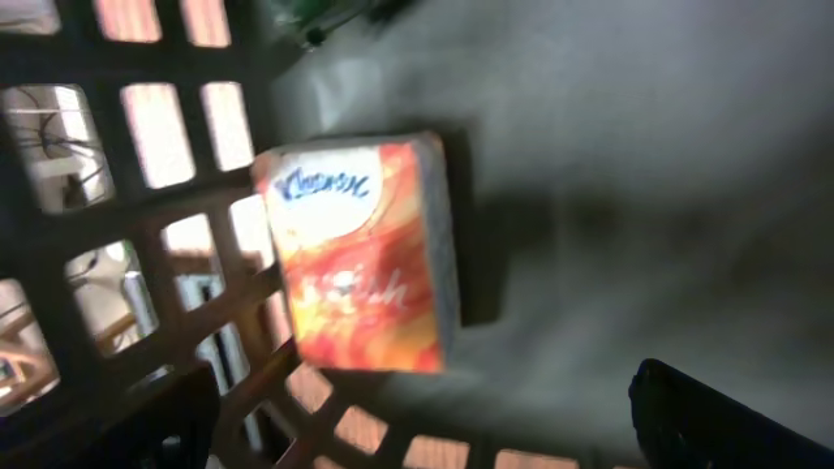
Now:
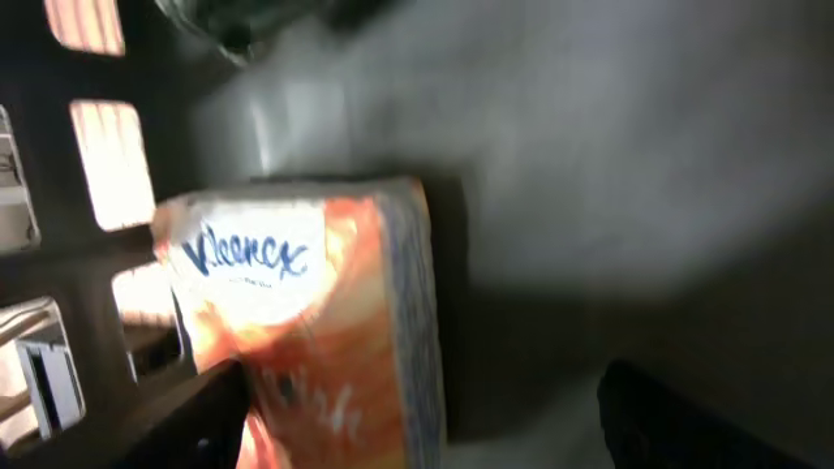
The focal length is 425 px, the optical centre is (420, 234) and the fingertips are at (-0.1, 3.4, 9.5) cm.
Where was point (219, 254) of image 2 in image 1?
[305, 186]
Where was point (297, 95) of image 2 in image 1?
[347, 72]
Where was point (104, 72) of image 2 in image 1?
[220, 60]
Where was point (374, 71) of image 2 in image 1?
[402, 52]
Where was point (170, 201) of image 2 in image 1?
[266, 152]
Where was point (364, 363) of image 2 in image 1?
[404, 255]
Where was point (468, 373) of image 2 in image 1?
[475, 271]
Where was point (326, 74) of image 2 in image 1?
[368, 56]
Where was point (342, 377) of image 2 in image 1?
[390, 265]
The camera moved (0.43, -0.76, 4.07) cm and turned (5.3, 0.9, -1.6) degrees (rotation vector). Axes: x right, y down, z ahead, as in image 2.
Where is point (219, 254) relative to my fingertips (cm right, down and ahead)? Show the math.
Same point in image 1: (305, 186)
Lens distortion: small
Corrected for the turn = (305, 186) rotated by (-5.3, -0.9, 1.6) degrees = (299, 222)
Disparity in x = 299 - 219 = 80 px
Pixels from centre = 299 - 420 = -121 px
Depth = (focal length · move right - pixels from centre · move ahead) / disparity = (425 · 0.43 - (-121) · 4.07) / 80 = (182.75 - (-492.47)) / 80 = 675.22 / 80 = 8.4 cm
Right of the camera = (x - centre x) · depth / focal length = (219 - 420) · 8.4 / 425 = -4.0 cm
Down from the camera = (y - centre y) · depth / focal length = (254 - 234) · 8.4 / 425 = 0.4 cm
Offset = (right, down, depth) - fingertips = (-4.0, 0.4, 8.4) - (-0.1, 3.4, 9.5) = (-3.9, -3.0, -1.1) cm
Between the fingers? no
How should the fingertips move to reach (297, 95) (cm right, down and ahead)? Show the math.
Same point in image 1: (347, 72)
Lens distortion: small
Corrected for the turn = (347, 72) rotated by (-5.3, -0.9, 1.6) degrees = (346, 113)
Disparity in x = 346 - 297 = 49 px
Pixels from centre = 346 - 420 = -74 px
Depth = (focal length · move right - pixels from centre · move ahead) / disparity = (425 · 0.43 - (-74) · 4.07) / 49 = (182.75 - (-301.18)) / 49 = 483.93 / 49 = 9.9 cm
Right of the camera = (x - centre x) · depth / focal length = (297 - 420) · 9.9 / 425 = -2.9 cm
Down from the camera = (y - centre y) · depth / focal length = (95 - 234) · 9.9 / 425 = -3.2 cm
Offset = (right, down, depth) - fingertips = (-2.9, -3.2, 9.9) - (-0.1, 3.4, 9.5) = (-2.8, -6.6, 0.4) cm
Between the fingers? no
